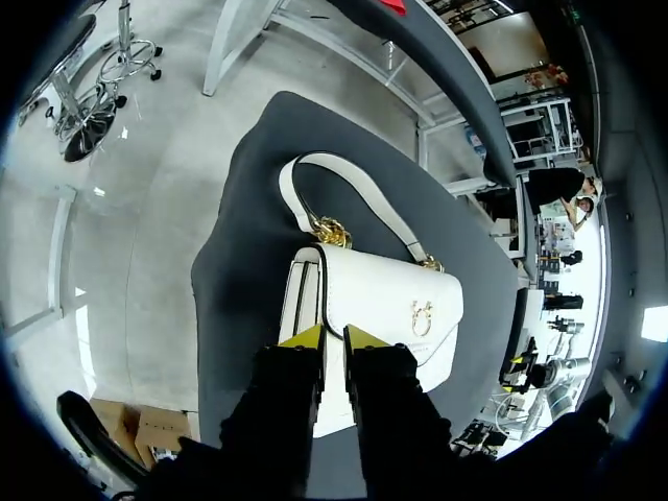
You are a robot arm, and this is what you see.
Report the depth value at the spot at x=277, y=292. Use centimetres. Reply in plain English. Depth: 16.6 cm.
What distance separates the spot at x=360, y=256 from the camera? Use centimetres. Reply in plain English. Estimated at 14.9 cm.
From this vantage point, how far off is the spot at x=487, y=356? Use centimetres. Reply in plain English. Maybe 51.8 cm.
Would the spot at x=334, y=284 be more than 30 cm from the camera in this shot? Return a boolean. False
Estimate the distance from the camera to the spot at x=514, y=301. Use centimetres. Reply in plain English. Somewhere near 74.9 cm.
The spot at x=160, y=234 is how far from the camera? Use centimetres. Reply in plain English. Around 66.3 cm.
